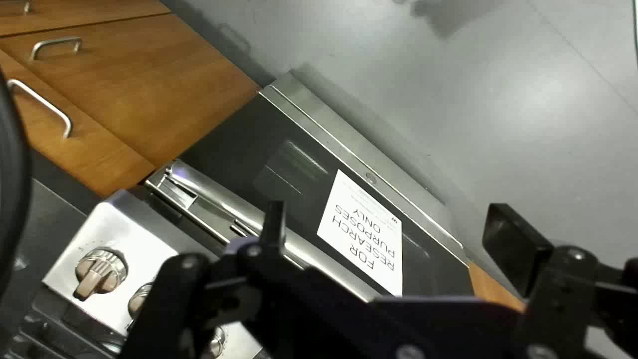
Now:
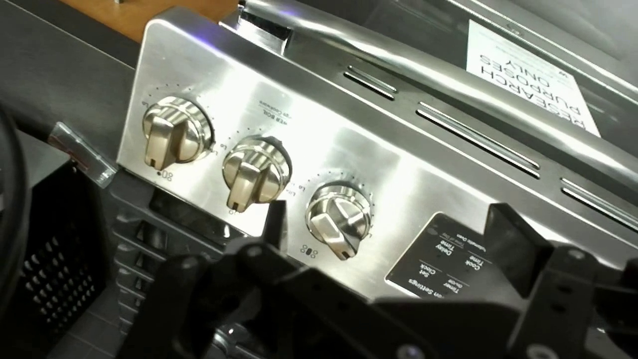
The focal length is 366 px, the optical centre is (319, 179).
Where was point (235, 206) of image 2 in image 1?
hidden
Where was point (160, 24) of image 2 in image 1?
[106, 205]
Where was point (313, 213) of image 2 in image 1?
hidden
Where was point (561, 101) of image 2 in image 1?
[384, 245]
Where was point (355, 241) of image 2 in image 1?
out of view
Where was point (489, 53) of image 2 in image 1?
[343, 203]
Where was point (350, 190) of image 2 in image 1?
hidden
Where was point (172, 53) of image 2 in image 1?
[111, 224]
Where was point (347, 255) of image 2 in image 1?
out of view
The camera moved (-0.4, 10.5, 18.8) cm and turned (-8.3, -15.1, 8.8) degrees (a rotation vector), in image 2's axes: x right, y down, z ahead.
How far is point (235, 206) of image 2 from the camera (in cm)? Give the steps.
Match in image 1: hidden, so can't triangulate
Depth ~ 27.8 cm
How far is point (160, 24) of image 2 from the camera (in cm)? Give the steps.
Match in image 1: (106, 205)
Lens distortion: small
Without the rotation = (106, 205) rotated by (8.3, 15.1, -8.8) degrees = (222, 174)
Disparity in y = 174 - 24 = 150 px
Pixels from centre = 174 - 179 = -5 px
Depth = (focal length * move down - pixels from centre * move ahead) / disparity = (366 * 10.5 - (-5) * 18.8) / 150 = (3843 - (-94)) / 150 = 3937 / 150 = 26.2 cm
